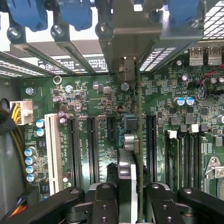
<question>Measure the motherboard at <98, 107> to the point at <70, 66>, straight line. Measure in centimeters. No need to be exact. Don't use digits.</question>
<answer>six centimetres</answer>
<question>Measure the point at <54, 16> to the point at <192, 202>, straight line. Measure in centimeters. No need to be exact. Don't use digits.</question>
<answer>eleven centimetres</answer>
<question>Measure the point at <1, 85> to the point at <48, 141>, straight line. Measure in centimeters. No need to be exact. Don't use digits.</question>
<answer>seven centimetres</answer>
